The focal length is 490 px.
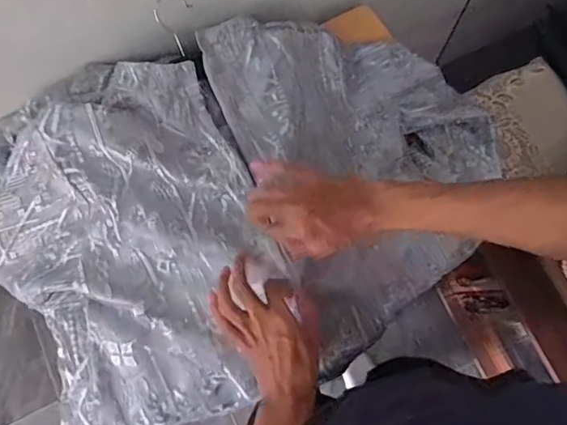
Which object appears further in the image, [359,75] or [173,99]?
[359,75]

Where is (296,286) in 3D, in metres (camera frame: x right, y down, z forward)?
(0.013, 0.081, 0.565)

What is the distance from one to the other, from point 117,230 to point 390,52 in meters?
0.481

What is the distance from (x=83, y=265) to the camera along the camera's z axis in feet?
2.000

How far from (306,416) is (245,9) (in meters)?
0.695

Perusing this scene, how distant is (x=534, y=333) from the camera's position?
95.3 cm

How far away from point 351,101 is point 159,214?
13.36 inches

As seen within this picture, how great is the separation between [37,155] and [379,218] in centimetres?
42.8

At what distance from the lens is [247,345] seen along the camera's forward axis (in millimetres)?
520

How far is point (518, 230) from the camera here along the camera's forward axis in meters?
0.430

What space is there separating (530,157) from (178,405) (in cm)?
68.4

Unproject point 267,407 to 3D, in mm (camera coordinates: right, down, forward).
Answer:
(-17, 189, 507)

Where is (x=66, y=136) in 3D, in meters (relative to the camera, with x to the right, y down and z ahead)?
(-0.267, -0.094, 0.576)

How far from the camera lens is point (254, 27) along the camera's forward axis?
674 millimetres

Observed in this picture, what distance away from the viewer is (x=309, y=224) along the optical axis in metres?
0.505

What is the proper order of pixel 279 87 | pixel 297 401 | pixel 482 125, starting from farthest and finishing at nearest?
pixel 482 125 → pixel 279 87 → pixel 297 401

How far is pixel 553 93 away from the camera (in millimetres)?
861

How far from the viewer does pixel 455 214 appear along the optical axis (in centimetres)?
46.1

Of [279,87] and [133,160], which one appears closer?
[133,160]

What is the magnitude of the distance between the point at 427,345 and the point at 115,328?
965mm

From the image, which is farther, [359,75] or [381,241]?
[359,75]

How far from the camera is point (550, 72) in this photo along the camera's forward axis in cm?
86.6

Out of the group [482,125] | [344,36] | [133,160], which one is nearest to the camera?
[133,160]
